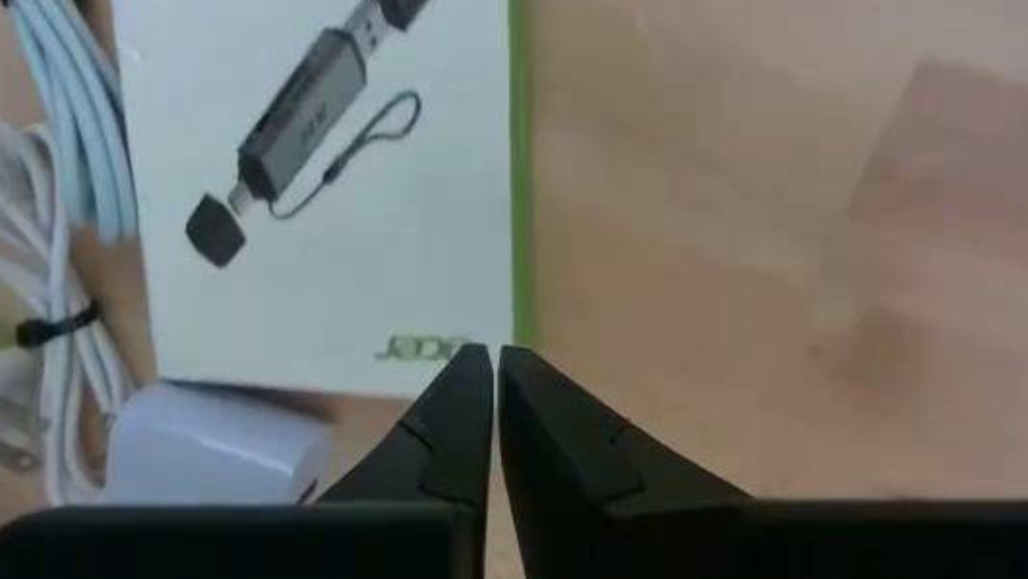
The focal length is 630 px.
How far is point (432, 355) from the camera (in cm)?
12.4
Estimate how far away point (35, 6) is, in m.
0.136
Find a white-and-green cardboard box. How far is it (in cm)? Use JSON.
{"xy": [380, 279], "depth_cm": 12.3}
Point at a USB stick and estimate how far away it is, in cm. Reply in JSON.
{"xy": [324, 86], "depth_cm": 11.6}
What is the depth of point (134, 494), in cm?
14.5
